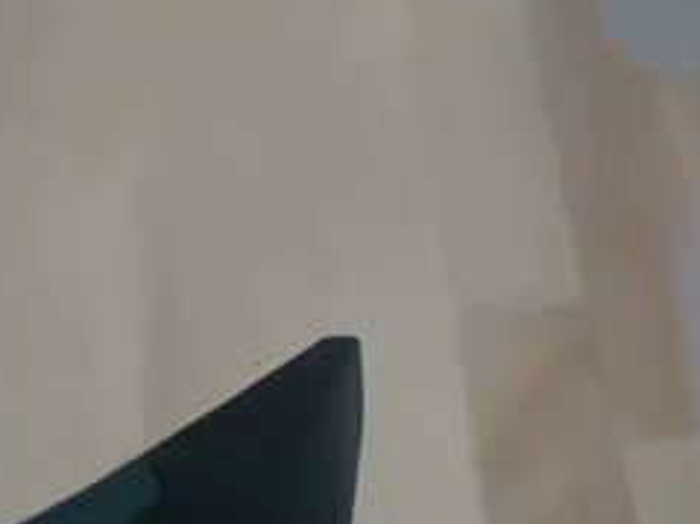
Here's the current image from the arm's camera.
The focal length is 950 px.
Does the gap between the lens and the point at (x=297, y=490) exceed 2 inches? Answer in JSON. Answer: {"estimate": true}
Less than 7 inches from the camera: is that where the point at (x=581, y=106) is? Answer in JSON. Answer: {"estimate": false}
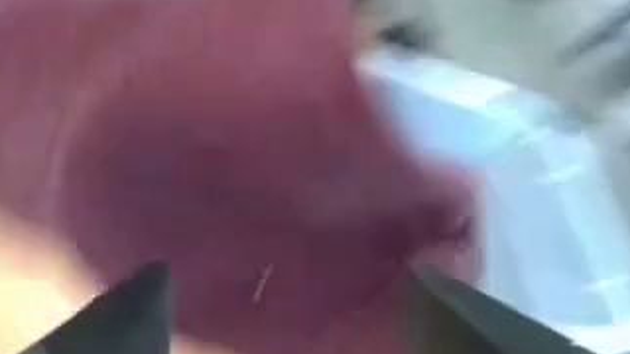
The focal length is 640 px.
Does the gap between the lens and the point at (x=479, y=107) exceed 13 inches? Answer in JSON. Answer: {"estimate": true}
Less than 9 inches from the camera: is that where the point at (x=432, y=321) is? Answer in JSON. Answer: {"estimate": true}
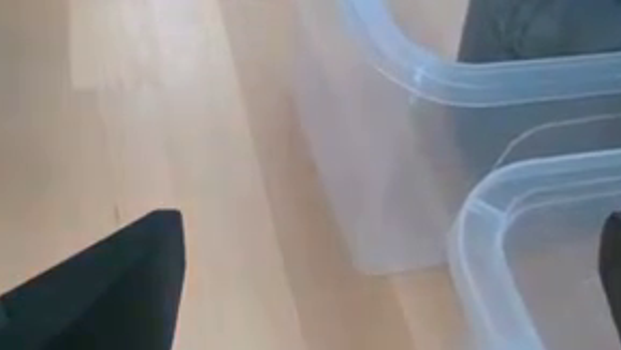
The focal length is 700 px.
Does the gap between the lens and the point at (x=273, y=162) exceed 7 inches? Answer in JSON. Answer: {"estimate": true}
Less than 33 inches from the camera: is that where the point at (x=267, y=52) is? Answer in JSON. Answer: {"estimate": true}
